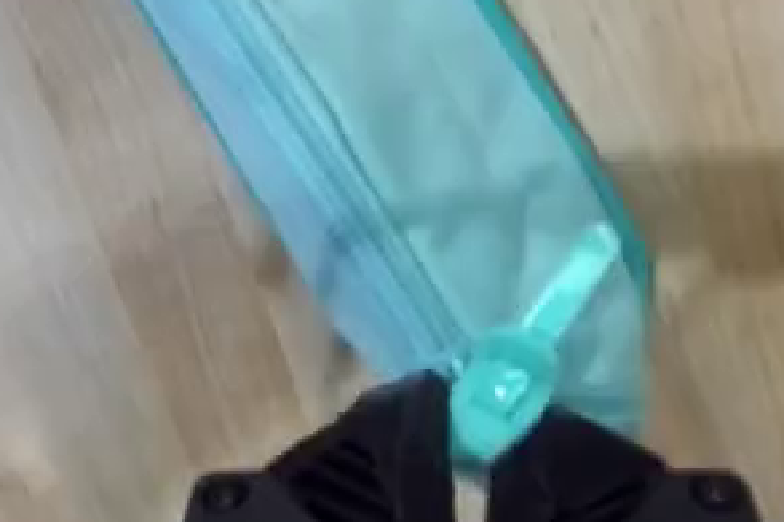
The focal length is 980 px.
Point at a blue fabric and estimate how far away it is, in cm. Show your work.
Location: (408, 148)
Edge pixels: (262, 210), (523, 47)
Size in pixels = sqrt((523 - 262)**2 + (210 - 47)**2) = 308 px
Physical size ~ 9.0 cm
Distance from the camera = focal length * physical size / size in pixels = 980 * 9.0 / 308 = 28.6 cm
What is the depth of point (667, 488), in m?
0.163
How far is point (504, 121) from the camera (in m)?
0.265
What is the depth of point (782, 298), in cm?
28.4
